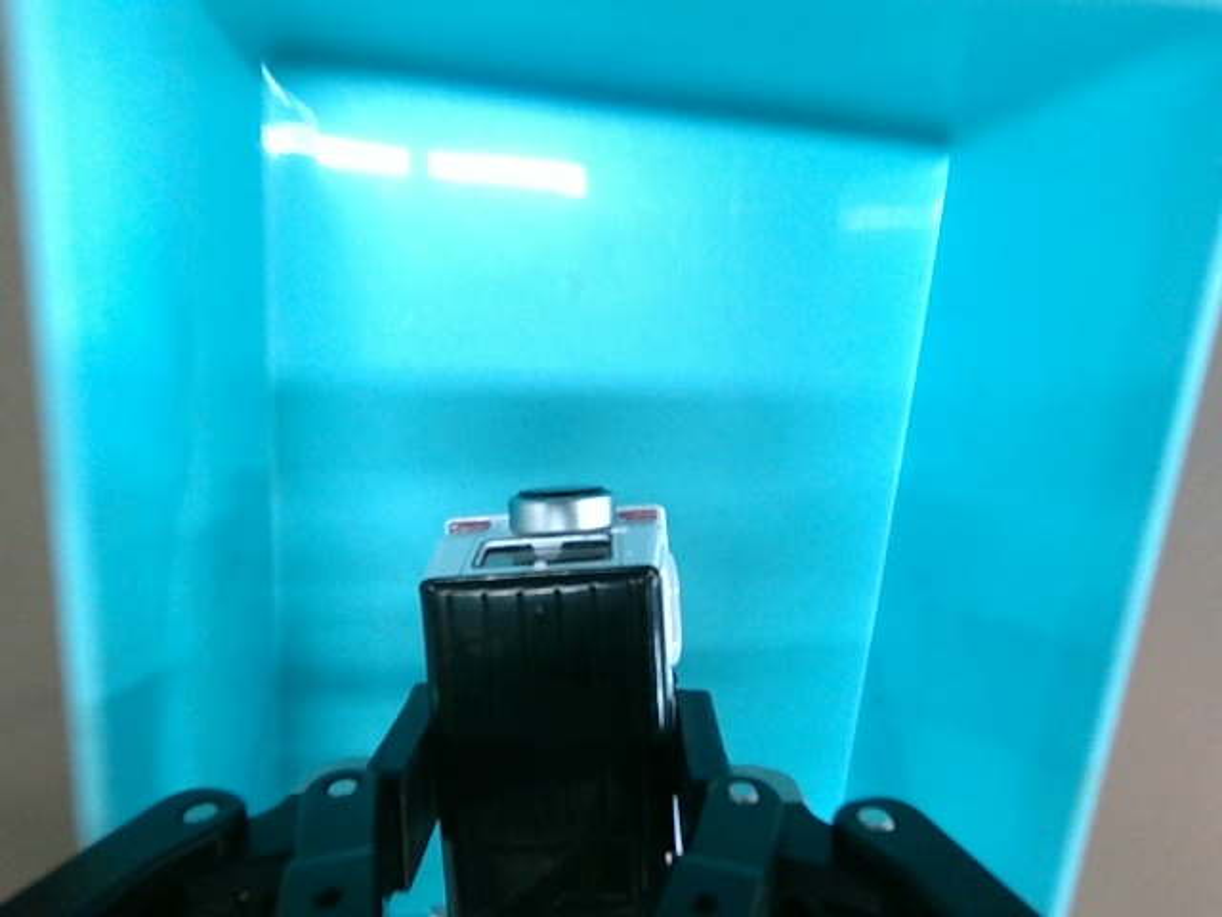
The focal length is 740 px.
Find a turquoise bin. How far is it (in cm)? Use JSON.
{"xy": [837, 277], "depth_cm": 25.3}
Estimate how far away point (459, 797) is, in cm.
13.7
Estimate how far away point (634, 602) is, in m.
0.13
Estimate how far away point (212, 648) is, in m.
0.19
